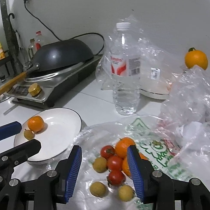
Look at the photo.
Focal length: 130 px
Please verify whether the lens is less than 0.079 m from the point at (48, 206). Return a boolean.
True
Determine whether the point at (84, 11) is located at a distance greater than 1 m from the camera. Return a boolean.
False
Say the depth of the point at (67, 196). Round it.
0.06 m
